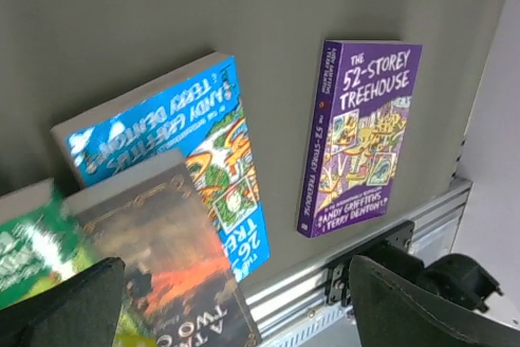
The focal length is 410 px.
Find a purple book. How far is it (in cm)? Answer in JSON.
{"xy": [367, 77], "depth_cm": 39.3}
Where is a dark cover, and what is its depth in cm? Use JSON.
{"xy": [181, 284], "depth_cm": 29.5}
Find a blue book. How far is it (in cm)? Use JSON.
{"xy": [188, 111], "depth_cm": 27.5}
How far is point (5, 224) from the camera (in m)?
0.194
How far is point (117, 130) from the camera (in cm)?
24.6
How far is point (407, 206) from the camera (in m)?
0.616
